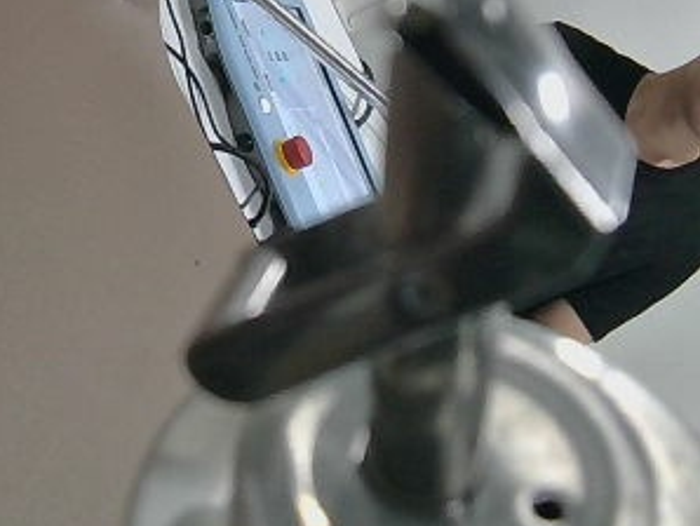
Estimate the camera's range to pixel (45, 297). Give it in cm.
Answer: Depth: 47.0 cm.
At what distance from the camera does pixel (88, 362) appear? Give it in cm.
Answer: Somewhere near 48.3 cm.
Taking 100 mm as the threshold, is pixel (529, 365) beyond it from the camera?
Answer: Yep
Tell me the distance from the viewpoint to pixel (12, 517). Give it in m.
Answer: Around 0.411 m.
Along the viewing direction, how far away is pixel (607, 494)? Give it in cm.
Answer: Roughly 17.6 cm.
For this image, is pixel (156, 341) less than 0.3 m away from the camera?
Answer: Nope
